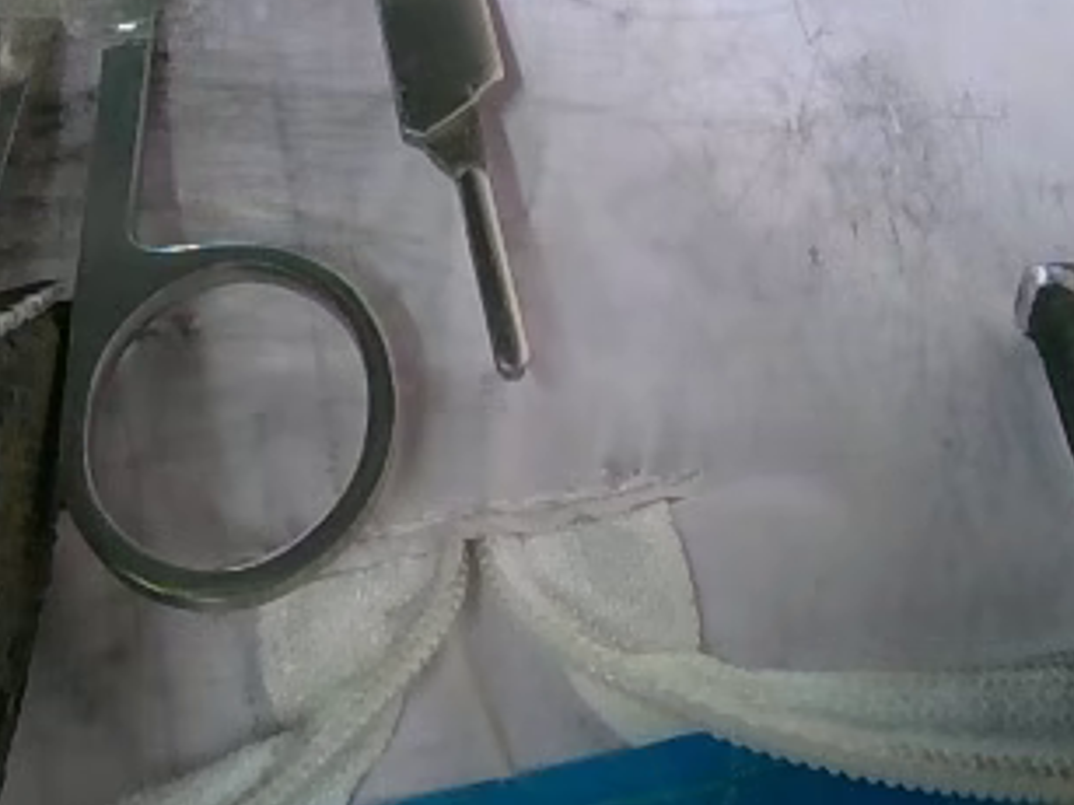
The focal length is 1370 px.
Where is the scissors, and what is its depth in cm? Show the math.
Location: (131, 281)
Edge pixels: (75, 278), (373, 316)
Size in pixels = sqrt((373 - 75)^2 + (316 - 278)^2) = 300 px
Real size: about 2.3 cm
Depth = focal length * real size / size in pixels = 1370 * 2.3 / 300 = 10.5 cm
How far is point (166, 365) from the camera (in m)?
0.103
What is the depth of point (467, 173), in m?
0.110
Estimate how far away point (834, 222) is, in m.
0.106
